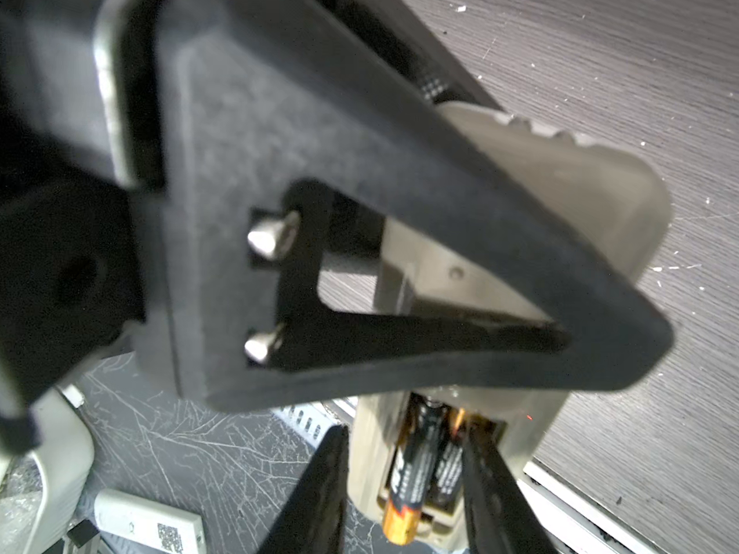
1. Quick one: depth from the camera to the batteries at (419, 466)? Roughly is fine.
10 centimetres
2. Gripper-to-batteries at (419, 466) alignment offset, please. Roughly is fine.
0 centimetres right and 1 centimetre down
